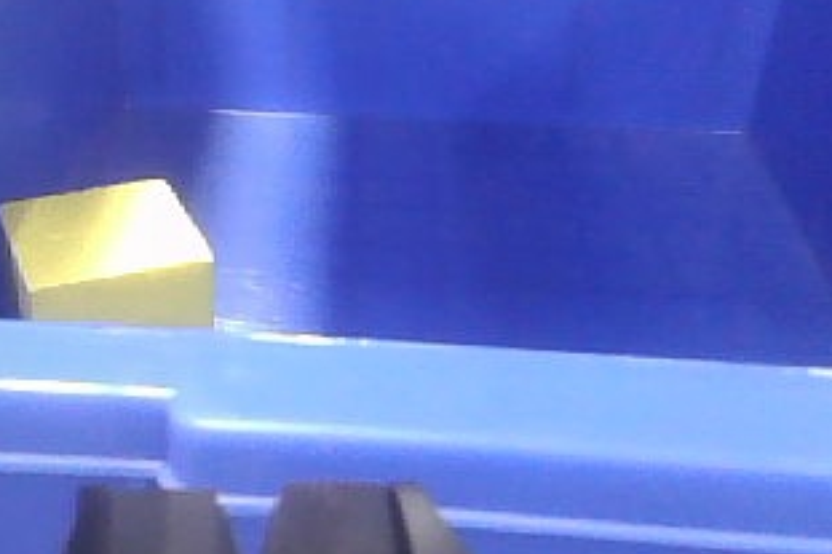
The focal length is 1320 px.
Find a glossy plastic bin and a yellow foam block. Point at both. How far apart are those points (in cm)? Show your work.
Glossy plastic bin: pixel (659, 220), depth ≈ 57.1 cm
Yellow foam block: pixel (119, 255), depth ≈ 42.2 cm
Difference in the image plane ≈ 21.8 cm
Depth difference = 57.1 - 42.2 = 14.9 cm
Distance = sqrt(difference in the image plane^2 + depth difference^2) = sqrt(21.8^2 + 14.9^2) = 26.4 cm
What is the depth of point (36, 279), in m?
0.409
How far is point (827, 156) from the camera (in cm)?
53.9
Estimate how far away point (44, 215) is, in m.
0.442
